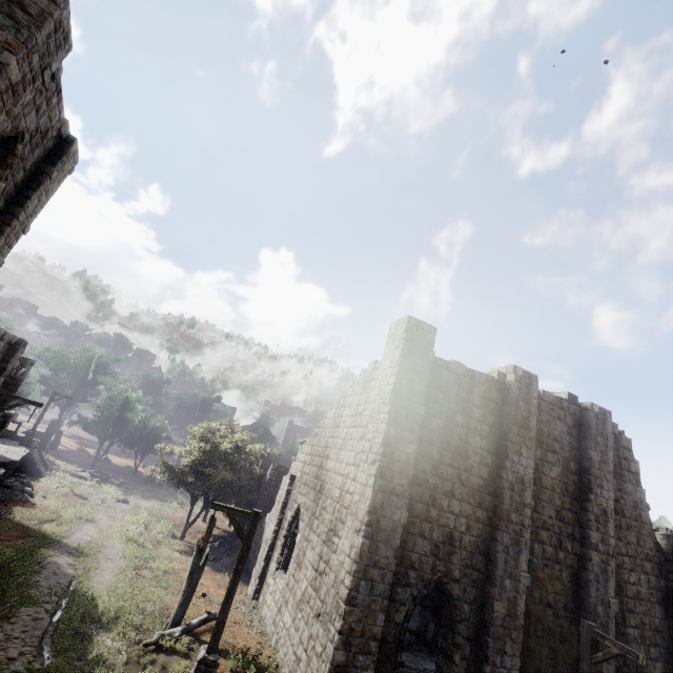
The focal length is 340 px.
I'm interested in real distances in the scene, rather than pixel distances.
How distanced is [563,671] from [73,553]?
20352mm

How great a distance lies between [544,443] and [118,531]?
22.2 m

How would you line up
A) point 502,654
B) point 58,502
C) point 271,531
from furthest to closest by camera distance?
point 58,502 → point 271,531 → point 502,654

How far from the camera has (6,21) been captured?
6.52 metres

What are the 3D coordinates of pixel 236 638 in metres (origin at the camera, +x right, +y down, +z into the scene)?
(-3.80, 11.43, 12.72)

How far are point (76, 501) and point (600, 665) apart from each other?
30.4 metres

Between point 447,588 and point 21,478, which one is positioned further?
point 21,478

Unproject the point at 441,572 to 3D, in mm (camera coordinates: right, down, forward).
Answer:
(3326, 7503, 10695)

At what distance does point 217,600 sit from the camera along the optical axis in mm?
15266

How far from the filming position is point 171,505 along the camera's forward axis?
31.3 meters

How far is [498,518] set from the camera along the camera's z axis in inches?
456

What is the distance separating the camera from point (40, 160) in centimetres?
1019

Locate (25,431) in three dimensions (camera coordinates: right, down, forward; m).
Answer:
(-38.64, 11.83, 41.84)

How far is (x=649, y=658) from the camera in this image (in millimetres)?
12695

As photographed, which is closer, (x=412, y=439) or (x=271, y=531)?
(x=412, y=439)

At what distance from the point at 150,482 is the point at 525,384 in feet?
129

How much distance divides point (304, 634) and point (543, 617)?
26.6 feet

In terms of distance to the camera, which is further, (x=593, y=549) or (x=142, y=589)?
(x=142, y=589)

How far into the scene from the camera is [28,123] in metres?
8.66

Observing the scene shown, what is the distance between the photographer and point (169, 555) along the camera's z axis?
19.1 meters

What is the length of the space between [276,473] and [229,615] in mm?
9212

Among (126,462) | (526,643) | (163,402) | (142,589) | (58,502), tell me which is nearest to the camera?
(526,643)

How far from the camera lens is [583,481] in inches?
533
